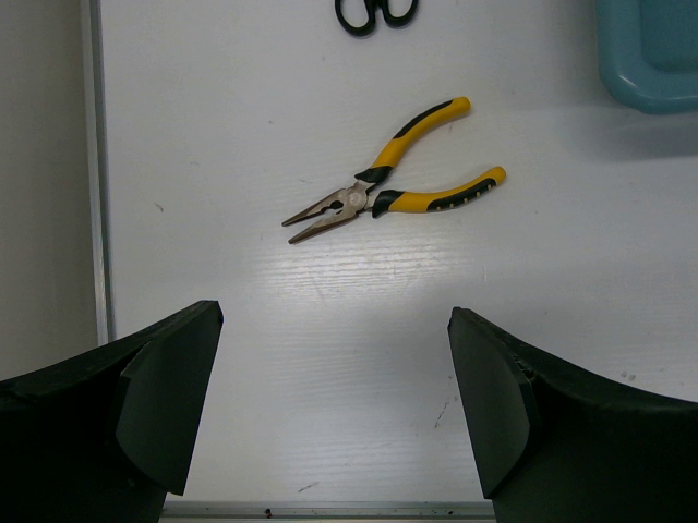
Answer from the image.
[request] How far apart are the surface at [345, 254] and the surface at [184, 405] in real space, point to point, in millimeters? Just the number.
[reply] 216
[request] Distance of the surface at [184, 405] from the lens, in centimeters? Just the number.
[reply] 11.8
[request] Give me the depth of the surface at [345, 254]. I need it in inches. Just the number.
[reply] 12.8
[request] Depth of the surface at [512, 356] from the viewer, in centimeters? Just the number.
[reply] 9.4
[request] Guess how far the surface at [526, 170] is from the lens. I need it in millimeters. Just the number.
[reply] 303
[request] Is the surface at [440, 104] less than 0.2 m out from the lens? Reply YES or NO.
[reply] NO
